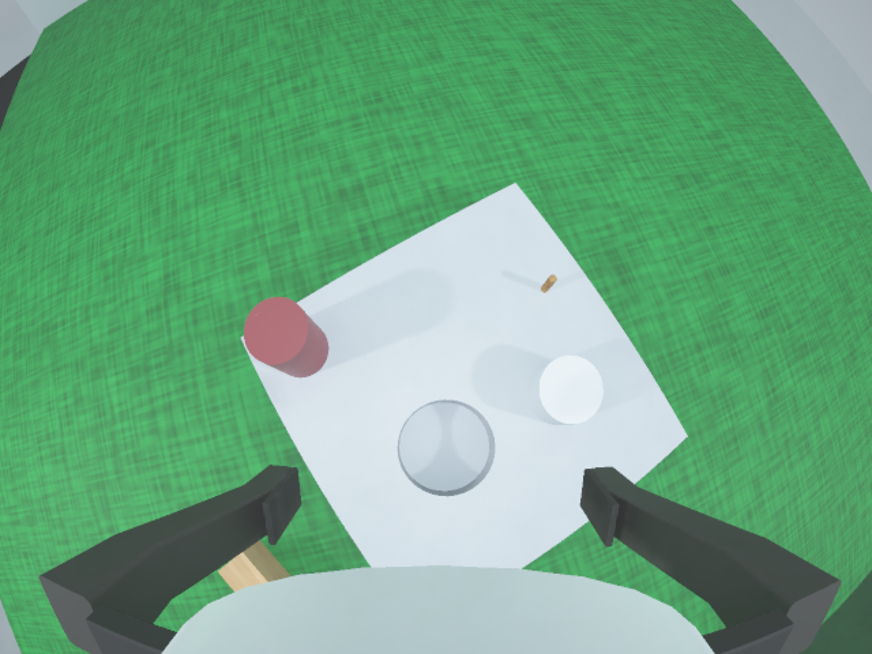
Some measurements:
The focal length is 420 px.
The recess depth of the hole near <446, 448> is 22mm.
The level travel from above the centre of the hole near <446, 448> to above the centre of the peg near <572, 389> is 69mm.
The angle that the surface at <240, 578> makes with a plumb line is 90°.
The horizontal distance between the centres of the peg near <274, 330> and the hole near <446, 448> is 98mm.
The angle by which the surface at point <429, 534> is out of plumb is 90°.
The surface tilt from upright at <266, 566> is 0°.
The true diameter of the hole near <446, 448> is 53mm.
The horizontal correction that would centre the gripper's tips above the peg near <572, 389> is 81mm.
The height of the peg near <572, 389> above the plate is 24mm.
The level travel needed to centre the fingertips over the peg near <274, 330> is 99mm.
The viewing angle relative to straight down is 14°.
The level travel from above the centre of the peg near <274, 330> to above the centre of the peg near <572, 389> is 147mm.
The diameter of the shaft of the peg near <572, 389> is 36mm.
